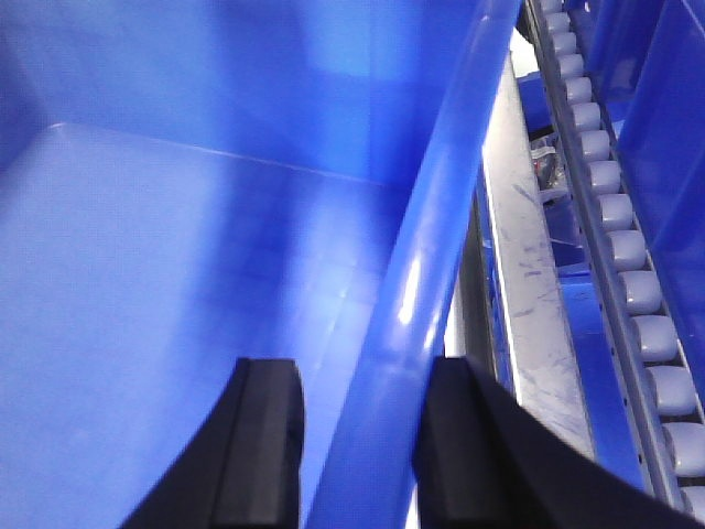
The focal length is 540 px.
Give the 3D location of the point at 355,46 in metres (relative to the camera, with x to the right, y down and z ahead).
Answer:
(0.002, -0.106, 0.289)

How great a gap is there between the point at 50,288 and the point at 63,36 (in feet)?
0.520

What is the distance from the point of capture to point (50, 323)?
296 mm

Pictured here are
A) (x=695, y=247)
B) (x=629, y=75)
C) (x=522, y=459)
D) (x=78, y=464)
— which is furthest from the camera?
(x=629, y=75)

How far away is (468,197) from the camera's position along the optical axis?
5.55 inches

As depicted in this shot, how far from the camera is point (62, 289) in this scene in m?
0.308

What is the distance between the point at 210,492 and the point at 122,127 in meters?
0.313

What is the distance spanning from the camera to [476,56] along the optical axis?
0.172 m

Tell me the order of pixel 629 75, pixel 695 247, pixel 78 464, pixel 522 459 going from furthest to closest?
1. pixel 629 75
2. pixel 695 247
3. pixel 78 464
4. pixel 522 459

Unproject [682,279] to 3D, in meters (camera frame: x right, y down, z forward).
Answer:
(0.209, 0.020, 0.345)

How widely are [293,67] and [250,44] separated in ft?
0.091

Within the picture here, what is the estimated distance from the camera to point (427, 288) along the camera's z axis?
113 mm

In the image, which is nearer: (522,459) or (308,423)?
(522,459)

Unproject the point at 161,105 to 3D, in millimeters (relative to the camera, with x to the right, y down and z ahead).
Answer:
(-113, -84, 325)

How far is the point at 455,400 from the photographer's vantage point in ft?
0.317

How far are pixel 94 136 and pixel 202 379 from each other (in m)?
0.173

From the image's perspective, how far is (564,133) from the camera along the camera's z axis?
1.591ft

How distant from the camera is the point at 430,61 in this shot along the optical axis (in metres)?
0.283

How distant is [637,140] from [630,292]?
0.409 ft

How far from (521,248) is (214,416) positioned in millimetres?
298

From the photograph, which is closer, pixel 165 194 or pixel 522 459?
pixel 522 459

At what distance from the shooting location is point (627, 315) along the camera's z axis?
1.194 ft

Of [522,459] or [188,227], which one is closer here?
[522,459]
